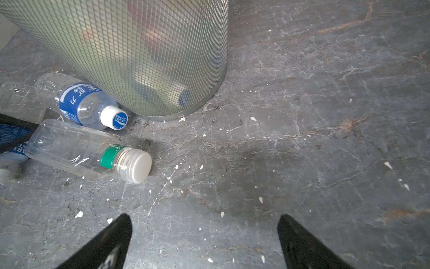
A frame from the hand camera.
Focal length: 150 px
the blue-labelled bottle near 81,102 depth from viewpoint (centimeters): 21.3
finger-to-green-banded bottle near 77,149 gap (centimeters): 19.3
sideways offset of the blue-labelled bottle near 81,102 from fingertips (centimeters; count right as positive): -17.2
